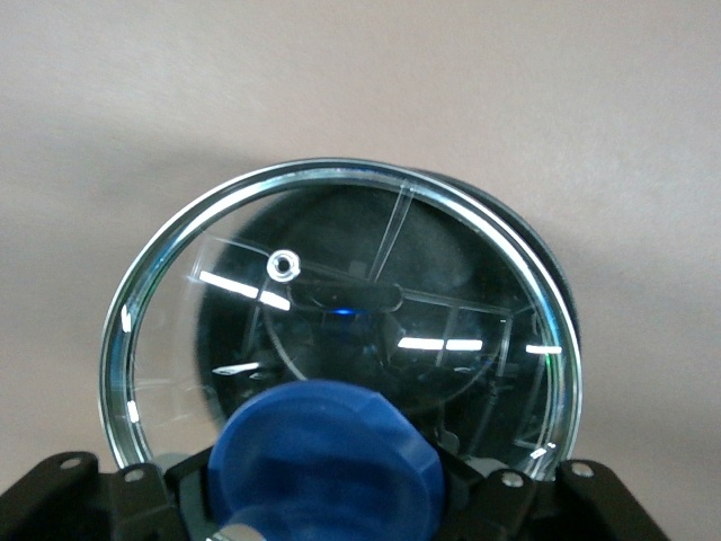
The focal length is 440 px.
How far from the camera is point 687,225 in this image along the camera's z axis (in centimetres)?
24.9

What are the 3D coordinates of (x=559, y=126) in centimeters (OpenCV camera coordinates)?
(10.8, -8.2, 24.1)

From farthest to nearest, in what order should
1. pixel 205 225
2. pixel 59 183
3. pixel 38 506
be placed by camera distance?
1. pixel 59 183
2. pixel 205 225
3. pixel 38 506

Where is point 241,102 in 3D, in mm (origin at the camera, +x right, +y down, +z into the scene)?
(-70, -99, 248)

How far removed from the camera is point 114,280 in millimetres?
277

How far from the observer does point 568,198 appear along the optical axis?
249 millimetres

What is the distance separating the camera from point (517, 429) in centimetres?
19.7

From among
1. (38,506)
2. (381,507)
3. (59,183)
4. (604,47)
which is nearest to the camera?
(38,506)

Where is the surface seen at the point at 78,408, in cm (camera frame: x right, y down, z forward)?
(-19.8, 9.2, 30.0)

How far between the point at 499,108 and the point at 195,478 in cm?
22.7

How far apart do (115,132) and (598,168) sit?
0.921 ft

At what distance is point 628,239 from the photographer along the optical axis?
25.2cm

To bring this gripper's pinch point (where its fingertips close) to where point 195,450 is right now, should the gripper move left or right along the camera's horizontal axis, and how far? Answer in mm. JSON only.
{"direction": "left", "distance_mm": 38}

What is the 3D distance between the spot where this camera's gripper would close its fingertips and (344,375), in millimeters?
85

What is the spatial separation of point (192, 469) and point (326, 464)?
0.037 meters

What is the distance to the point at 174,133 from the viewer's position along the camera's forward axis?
0.254 metres

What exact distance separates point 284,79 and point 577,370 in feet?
0.687

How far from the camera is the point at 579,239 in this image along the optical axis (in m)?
0.254

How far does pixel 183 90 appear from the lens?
249 millimetres

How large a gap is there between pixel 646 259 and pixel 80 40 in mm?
350

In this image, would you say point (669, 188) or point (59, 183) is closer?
point (669, 188)

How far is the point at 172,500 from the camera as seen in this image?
95 mm

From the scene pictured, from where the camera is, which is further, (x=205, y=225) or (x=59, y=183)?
(x=59, y=183)

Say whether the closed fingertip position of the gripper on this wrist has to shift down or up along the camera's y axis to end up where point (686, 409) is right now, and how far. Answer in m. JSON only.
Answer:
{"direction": "down", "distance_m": 0.023}

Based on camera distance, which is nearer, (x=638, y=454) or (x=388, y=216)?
(x=388, y=216)

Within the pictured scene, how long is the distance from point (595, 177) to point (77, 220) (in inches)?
12.26

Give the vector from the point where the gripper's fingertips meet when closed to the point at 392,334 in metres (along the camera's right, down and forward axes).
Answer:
(0.027, -0.029, 0.085)
